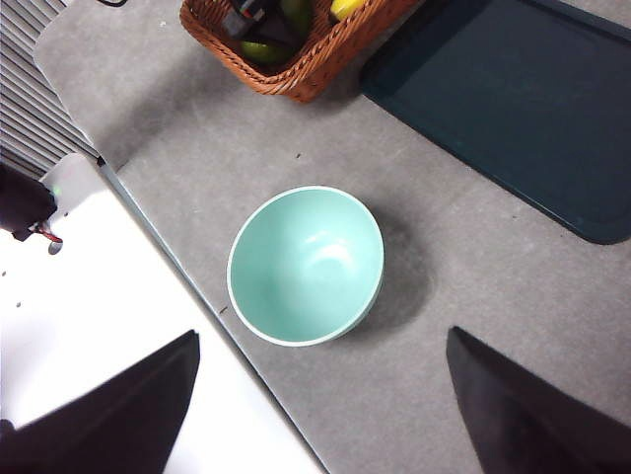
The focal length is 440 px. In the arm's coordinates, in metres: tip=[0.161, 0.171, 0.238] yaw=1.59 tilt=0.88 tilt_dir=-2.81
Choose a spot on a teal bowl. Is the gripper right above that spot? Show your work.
Teal bowl: pixel (306, 262)
Spot straight below the gripper: (431, 409)
Offset right in the image ≈ -0.092 m
Offset up in the image ≈ 0.116 m
Image right, in the arm's axes = (cos(yaw), sin(yaw)) = (cos(1.59), sin(1.59)) = (-0.019, 1.000)
Image up, in the arm's axes = (-sin(yaw), cos(yaw)) = (-1.000, -0.019)
Move = offset right × image right + offset up × image up = -0.092 × (-0.019, 1.000) + 0.116 × (-1.000, -0.019) = (-0.114, -0.094) m
Target = tip + move = (0.161, 0.171) + (-0.114, -0.094) = (0.047, 0.077) m
Distance to move = √((-0.114)² + (-0.094)²) = 0.148 m
Lined up (within 0.02 m)? 0.148 ≥ 0.02, so no
